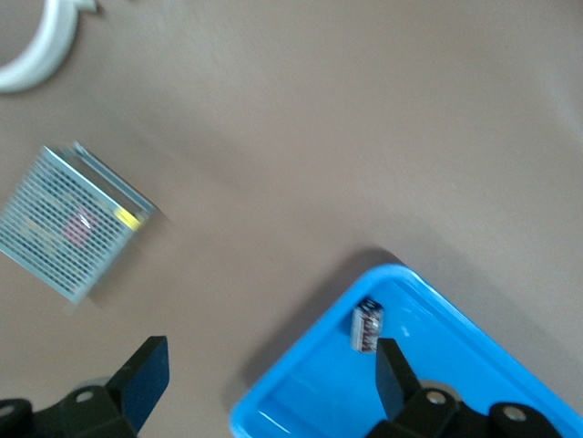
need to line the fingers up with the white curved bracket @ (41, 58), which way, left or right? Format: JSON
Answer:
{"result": "left"}
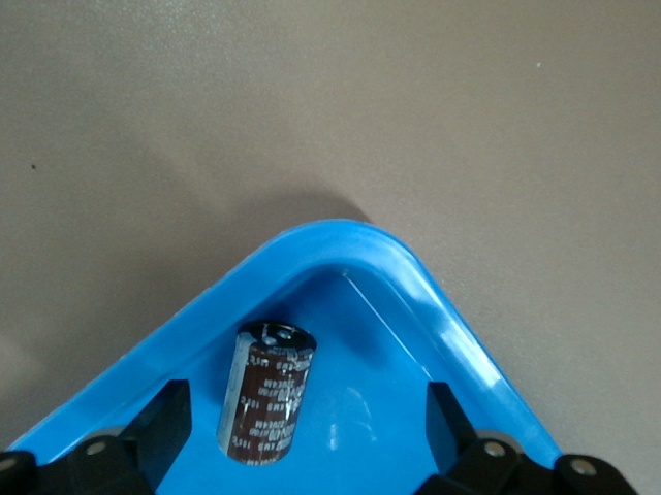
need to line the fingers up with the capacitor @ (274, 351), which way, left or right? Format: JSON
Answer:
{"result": "left"}
